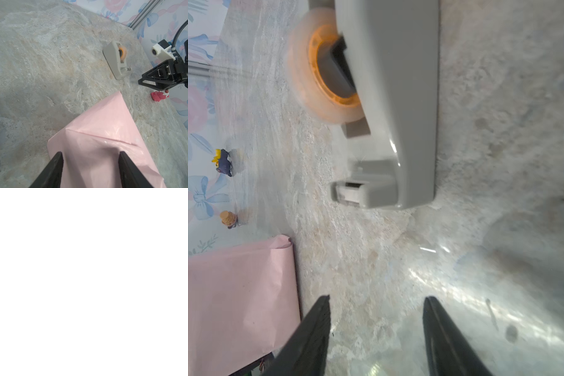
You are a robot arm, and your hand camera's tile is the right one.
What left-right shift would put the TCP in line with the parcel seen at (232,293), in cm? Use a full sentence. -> The arm's lateral step to align the jaws with the parcel seen at (232,293) is 17.6 cm to the left.
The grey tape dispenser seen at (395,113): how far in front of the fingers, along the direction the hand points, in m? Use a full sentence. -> Ignoring sideways offset, the grey tape dispenser seen at (395,113) is ahead of the fingertips along the tool axis by 0.037 m.
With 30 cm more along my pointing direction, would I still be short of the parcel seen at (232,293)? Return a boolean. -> False
